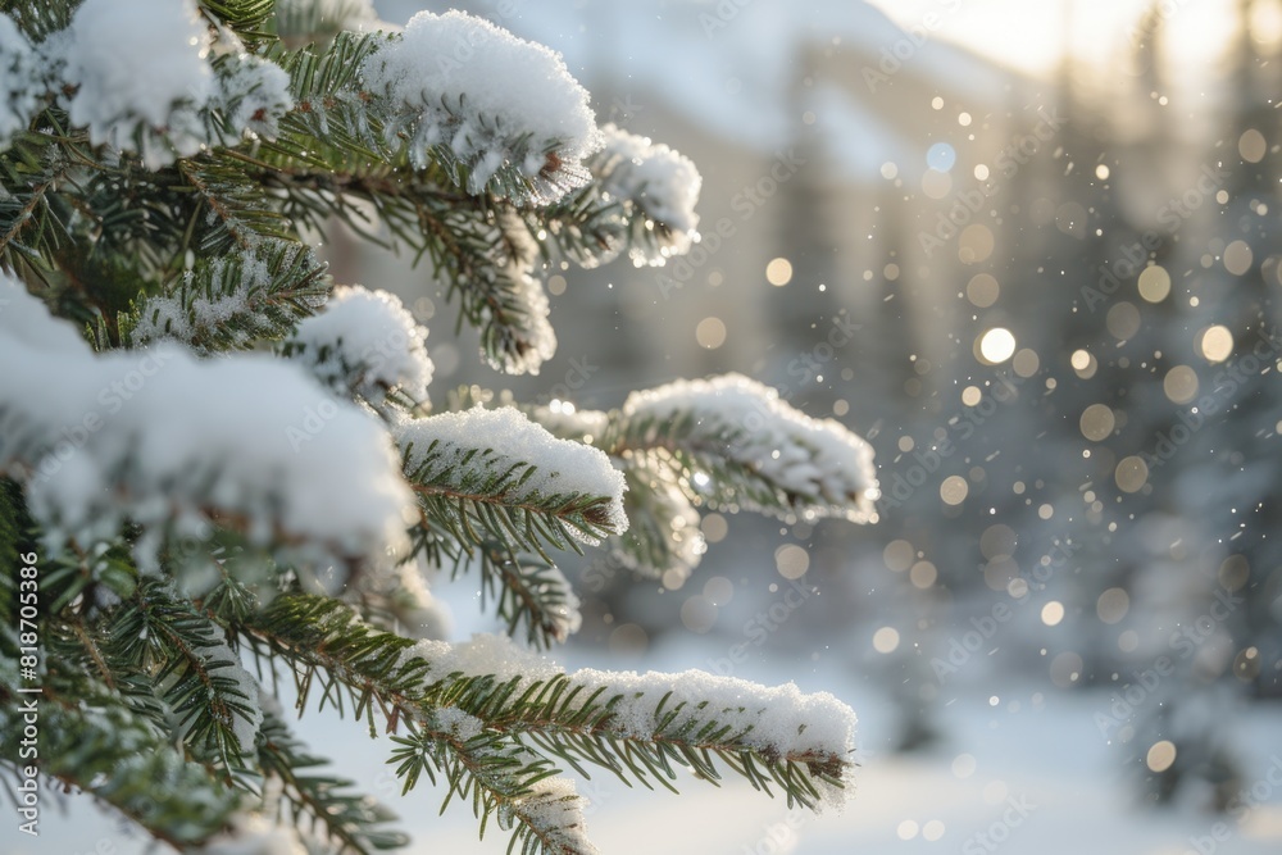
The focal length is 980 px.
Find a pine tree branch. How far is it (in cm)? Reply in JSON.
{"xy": [564, 709], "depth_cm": 33.3}
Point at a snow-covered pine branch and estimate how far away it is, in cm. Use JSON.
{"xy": [750, 449], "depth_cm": 43.8}
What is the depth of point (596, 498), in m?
0.319
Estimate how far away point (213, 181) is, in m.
0.361
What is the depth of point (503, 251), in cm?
43.6
